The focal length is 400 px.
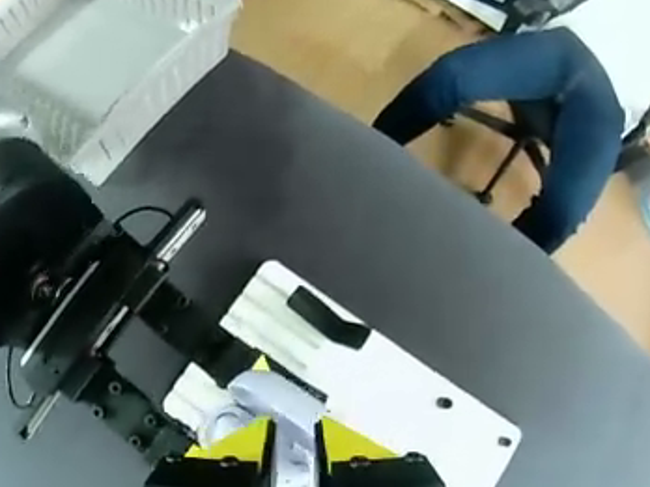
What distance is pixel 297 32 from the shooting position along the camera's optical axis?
143.3 cm

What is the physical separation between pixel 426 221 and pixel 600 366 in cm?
27.6

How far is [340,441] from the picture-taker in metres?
0.092

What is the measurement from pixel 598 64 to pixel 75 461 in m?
1.299

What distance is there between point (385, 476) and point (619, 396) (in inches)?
18.52

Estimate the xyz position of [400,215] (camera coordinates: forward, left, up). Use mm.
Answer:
(380, -73, 28)

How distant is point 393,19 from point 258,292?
1651mm

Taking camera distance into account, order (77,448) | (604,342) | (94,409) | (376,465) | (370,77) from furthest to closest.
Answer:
(370,77) → (604,342) → (77,448) → (94,409) → (376,465)

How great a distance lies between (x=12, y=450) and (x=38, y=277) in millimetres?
303

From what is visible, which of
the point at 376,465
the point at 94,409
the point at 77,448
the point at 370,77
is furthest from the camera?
the point at 370,77

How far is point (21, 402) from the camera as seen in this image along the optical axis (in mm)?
263

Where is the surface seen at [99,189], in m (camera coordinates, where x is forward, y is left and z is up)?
(0.341, 0.219, 0.058)

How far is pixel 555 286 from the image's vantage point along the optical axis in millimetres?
386

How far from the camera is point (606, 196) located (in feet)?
4.688

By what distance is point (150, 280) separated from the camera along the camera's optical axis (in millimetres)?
148

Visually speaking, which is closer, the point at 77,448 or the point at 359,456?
the point at 359,456

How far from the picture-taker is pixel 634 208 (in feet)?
4.771

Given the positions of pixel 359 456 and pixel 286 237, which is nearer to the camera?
pixel 359 456

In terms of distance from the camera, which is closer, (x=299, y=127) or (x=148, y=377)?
(x=148, y=377)

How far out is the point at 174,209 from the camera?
13.70 inches

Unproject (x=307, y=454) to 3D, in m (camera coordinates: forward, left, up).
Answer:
(0.135, 0.006, -0.080)

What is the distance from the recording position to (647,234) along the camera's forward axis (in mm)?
1420

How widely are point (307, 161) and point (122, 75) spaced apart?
248mm
